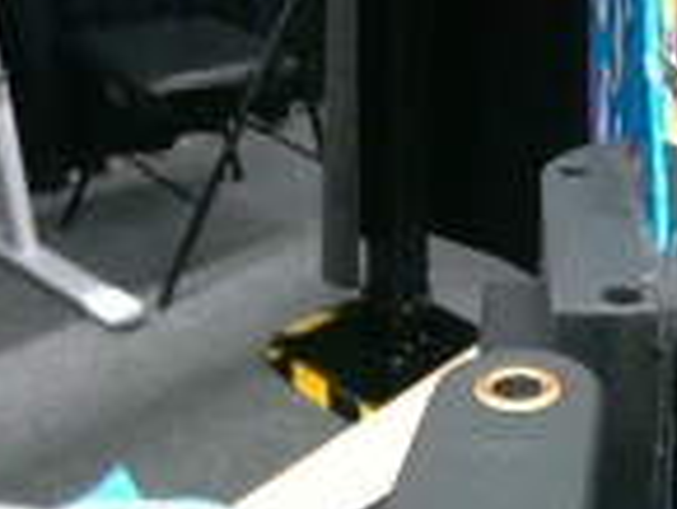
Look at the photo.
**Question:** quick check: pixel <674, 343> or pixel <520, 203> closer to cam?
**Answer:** From the camera's viewpoint, the closer of pixel <674, 343> and pixel <520, 203> is pixel <674, 343>.

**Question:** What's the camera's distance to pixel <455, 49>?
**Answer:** The estimated depth of pixel <455, 49> from the camera is 1.6 m.

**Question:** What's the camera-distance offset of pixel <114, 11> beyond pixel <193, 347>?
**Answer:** Compared with pixel <193, 347>, pixel <114, 11> is farther from the lens by 0.5 m.

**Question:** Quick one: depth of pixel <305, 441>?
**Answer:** The z-distance from the camera to pixel <305, 441> is 1.7 m.

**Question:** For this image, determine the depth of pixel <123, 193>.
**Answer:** By my estimate, pixel <123, 193> is 2.5 m from the camera.

